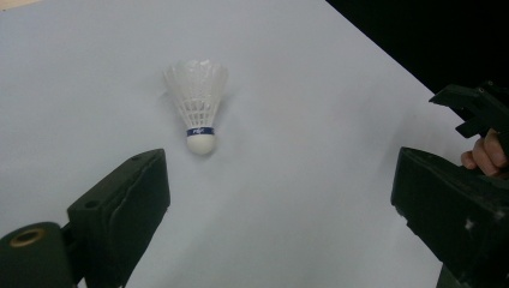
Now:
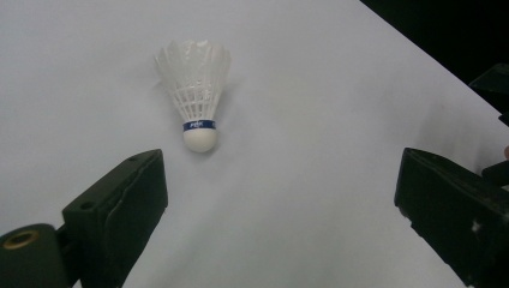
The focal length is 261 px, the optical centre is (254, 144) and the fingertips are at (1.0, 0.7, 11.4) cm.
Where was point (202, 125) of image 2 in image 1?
[203, 131]
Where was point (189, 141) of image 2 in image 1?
[191, 144]
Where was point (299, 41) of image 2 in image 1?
[289, 56]
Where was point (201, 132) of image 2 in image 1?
[202, 138]
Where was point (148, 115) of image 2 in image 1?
[155, 122]
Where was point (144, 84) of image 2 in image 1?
[152, 94]
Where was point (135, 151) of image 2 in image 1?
[139, 151]
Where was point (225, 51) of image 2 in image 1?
[223, 69]
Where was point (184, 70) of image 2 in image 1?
[188, 85]
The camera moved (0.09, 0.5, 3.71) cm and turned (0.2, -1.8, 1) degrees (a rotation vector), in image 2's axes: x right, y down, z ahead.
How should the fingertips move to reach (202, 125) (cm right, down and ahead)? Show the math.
In image 1: (203, 131)
Lens distortion: small
Corrected for the turn = (203, 131) rotated by (-0.2, 1.8, -1) degrees = (211, 133)
Disparity in x = 211 − 202 = 9 px, too small to triangulate
Estimated depth ≈ 19.8 cm
Right of the camera = (x − centre x) × depth / focal length = (202 − 254) × 19.8 / 261 = -3.9 cm
Down from the camera = (y − centre y) × depth / focal length = (125 − 144) × 19.8 / 261 = -1.4 cm
From the fingertips = (right, down, depth) − fingertips = (-3.9, -1.4, 19.8) − (1.0, 0.7, 11.4) = (-4.9, -2.1, 8.4) cm
Would closing now pinch that exact spot? no
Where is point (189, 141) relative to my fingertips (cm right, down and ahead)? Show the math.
In image 1: (191, 144)
Lens distortion: small
Corrected for the turn = (191, 144) rotated by (-0.2, 1.8, -1) degrees = (200, 146)
Disparity in x = 200 − 189 = 11 px
Pixels from centre = 200 − 254 = -54 px
Depth = (focal length × move right − pixels from centre × move ahead) / disparity = (261 × 0.09 − (-54) × 3.71) / 11 = (23.49 − (-200.34)) / 11 = 223.83 / 11 = 20.3 cm
Right of the camera = (x − centre x) × depth / focal length = (189 − 254) × 20.3 / 261 = -5.1 cm
Down from the camera = (y − centre y) × depth / focal length = (141 − 144) × 20.3 / 261 = -0.2 cm
From the fingertips = (right, down, depth) − fingertips = (-5.1, -0.2, 20.3) − (1.0, 0.7, 11.4) = (-6.1, -0.9, 8.9) cm
Would closing now pinch that exact spot? no
